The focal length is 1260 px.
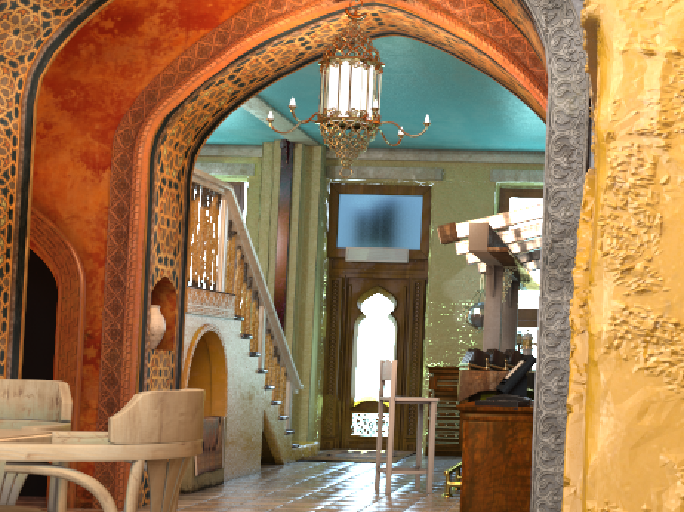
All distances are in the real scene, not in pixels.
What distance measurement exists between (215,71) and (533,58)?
2708 mm

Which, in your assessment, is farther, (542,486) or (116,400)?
(116,400)

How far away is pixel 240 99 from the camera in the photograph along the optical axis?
12320 mm

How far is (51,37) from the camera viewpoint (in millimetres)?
9177

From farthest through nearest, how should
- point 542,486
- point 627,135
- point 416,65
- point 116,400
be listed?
point 416,65 → point 116,400 → point 542,486 → point 627,135

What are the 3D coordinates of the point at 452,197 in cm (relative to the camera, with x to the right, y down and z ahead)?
(161, -86, 1866)

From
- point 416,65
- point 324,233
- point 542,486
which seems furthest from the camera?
point 324,233

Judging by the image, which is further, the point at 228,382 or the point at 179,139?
the point at 228,382

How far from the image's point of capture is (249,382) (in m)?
14.5

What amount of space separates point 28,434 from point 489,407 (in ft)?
11.2

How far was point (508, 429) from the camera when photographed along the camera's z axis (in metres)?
7.43

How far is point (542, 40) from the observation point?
24.7 feet

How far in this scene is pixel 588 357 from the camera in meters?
1.63

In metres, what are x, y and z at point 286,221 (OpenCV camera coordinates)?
(-0.74, -0.48, 18.53)

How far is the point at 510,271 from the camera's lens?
43.2ft

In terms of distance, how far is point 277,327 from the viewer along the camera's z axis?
1566 cm

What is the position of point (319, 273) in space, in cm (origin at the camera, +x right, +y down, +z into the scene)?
(-28, 26, 1890)

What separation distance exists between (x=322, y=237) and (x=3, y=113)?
1028cm

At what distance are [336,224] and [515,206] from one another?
2.65m

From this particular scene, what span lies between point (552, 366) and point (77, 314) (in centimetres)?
533

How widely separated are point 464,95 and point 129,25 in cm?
465

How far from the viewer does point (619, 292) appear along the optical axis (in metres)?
1.61

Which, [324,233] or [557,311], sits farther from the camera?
[324,233]
